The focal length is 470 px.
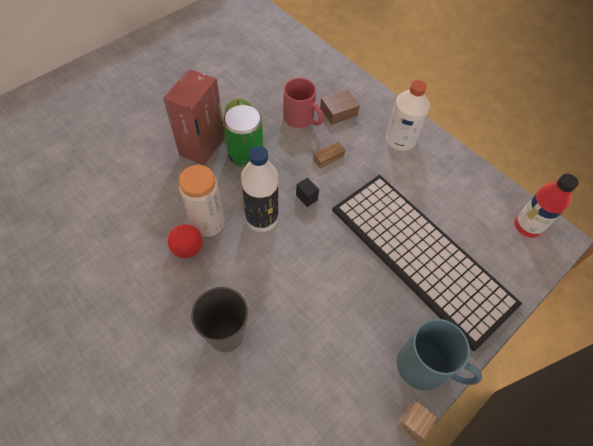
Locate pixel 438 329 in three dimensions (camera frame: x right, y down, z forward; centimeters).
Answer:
(22.2, 16.5, 72.8)

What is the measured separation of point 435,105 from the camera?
2.257 meters

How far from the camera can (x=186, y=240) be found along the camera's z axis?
81.5 cm

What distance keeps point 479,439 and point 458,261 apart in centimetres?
67.2

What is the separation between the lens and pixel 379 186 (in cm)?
93.5

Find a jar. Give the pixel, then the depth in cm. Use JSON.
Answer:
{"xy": [201, 199], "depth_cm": 77.1}

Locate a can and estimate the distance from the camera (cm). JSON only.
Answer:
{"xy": [242, 133], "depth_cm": 87.5}

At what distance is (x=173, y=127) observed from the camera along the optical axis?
2.951ft

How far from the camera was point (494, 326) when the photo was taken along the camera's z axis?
798 mm

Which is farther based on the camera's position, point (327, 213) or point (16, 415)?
point (327, 213)

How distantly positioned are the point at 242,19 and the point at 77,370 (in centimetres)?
91.3

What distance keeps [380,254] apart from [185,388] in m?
0.408

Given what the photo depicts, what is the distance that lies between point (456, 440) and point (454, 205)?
2.995 feet

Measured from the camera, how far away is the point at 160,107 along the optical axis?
41.12 inches

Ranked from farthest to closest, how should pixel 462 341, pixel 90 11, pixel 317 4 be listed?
pixel 317 4, pixel 90 11, pixel 462 341

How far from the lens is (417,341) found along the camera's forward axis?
2.588 ft

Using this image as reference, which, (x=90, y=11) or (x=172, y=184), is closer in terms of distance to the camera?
(x=172, y=184)

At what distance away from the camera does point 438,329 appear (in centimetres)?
72.8

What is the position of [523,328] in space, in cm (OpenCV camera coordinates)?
(82.8, 38.4, 170.4)

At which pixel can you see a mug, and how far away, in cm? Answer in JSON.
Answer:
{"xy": [300, 109], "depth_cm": 97.8}
